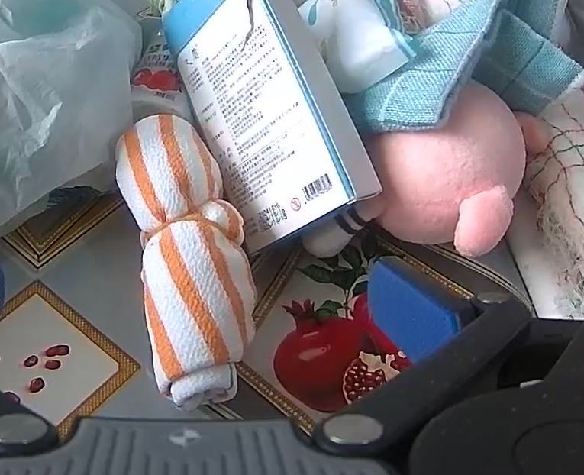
The camera is separated from the point at column 558, row 170 by 11.4 inches.
A string stretched from the point at column 433, row 4 to the point at column 517, row 276 would measure 8.4 inches.
The point at column 558, row 170 and the point at column 162, row 145 sit about 8.2 inches from each other.
From the viewpoint of this photo, the point at column 517, row 276 is 11.6 inches away.
The straight-line distance between the point at column 350, row 30 and the point at column 73, row 285 is 7.2 inches.
The point at column 73, row 285 lies at roughly 10.7 inches from the camera.
